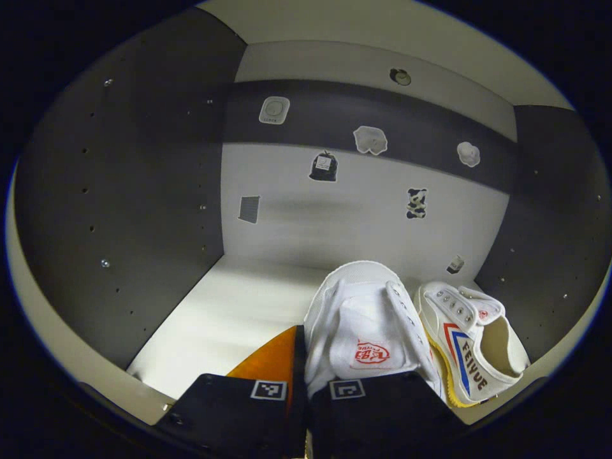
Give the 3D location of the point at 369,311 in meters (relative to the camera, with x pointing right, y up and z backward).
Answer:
(0.046, -0.068, -0.132)

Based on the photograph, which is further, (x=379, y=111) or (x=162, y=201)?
(x=379, y=111)

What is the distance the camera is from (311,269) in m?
0.341

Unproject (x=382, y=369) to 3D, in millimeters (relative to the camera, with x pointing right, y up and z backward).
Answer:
(40, -83, -77)

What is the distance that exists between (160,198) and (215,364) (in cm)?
19.6

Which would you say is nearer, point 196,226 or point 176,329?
point 176,329

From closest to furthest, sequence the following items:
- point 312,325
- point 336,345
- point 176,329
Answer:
point 336,345 < point 312,325 < point 176,329

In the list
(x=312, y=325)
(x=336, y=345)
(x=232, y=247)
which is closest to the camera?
(x=336, y=345)

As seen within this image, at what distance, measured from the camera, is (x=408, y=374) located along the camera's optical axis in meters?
0.057

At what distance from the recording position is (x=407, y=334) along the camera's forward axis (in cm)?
10.2

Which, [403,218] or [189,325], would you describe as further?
[403,218]

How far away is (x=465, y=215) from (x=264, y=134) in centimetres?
34.9

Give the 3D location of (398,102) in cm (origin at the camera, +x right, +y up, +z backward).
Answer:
(12.9, 20.5, -21.2)

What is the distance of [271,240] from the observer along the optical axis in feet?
1.077

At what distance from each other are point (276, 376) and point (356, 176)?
0.887 ft

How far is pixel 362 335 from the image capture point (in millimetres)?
110

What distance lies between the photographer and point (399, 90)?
20.2 centimetres

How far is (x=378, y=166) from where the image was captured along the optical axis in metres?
0.259

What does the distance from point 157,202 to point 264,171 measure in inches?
6.32

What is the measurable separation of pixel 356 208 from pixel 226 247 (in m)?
0.233

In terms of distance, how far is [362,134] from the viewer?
0.796 ft

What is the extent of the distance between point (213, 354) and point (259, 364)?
0.388 ft

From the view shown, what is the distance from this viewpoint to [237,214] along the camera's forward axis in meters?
0.316
